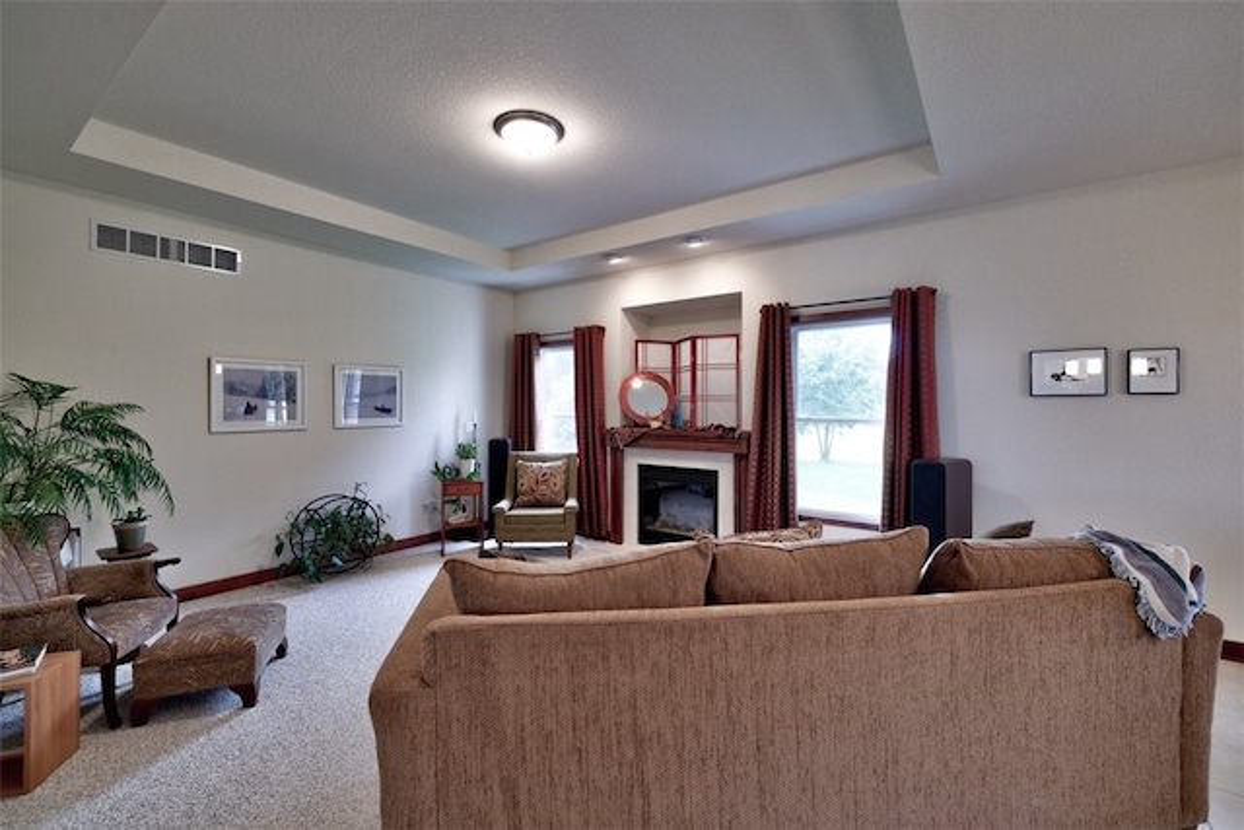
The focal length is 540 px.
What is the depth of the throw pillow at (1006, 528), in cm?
205.1
